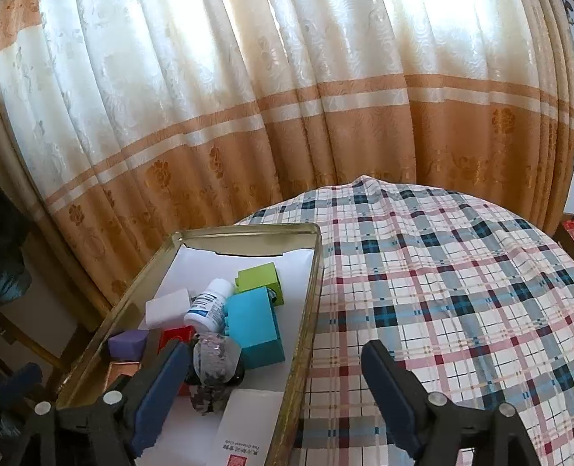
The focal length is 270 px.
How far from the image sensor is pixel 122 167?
650 mm

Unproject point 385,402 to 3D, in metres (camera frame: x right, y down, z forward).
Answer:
(0.037, 0.059, 0.078)

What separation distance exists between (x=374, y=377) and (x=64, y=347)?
1.549m

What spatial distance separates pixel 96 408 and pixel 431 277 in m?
0.293

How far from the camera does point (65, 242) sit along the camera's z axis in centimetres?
80.2

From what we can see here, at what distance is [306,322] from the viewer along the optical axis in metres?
0.185

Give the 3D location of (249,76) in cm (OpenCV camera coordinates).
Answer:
(-7.6, -34.4, 50.9)

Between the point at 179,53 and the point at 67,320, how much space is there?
1.331m

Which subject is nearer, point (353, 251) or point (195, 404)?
point (195, 404)

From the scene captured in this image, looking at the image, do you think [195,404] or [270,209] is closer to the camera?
[195,404]

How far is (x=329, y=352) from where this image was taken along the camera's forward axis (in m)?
0.212

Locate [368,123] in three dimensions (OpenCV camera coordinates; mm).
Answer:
(172, -236, 523)

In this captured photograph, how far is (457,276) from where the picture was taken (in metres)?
0.246

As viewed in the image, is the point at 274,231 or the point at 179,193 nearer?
the point at 274,231

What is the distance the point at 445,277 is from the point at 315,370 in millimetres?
168

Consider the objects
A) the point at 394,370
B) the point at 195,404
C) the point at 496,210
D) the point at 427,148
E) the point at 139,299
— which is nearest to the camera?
the point at 394,370

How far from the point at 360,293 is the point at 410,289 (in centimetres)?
5.3

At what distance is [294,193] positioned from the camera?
654 mm

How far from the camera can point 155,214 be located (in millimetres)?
688

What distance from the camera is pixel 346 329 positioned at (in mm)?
228

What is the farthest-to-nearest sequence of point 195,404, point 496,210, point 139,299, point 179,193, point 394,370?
point 179,193 → point 496,210 → point 139,299 → point 195,404 → point 394,370

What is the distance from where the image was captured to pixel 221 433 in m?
0.131

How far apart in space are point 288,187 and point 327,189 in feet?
0.705
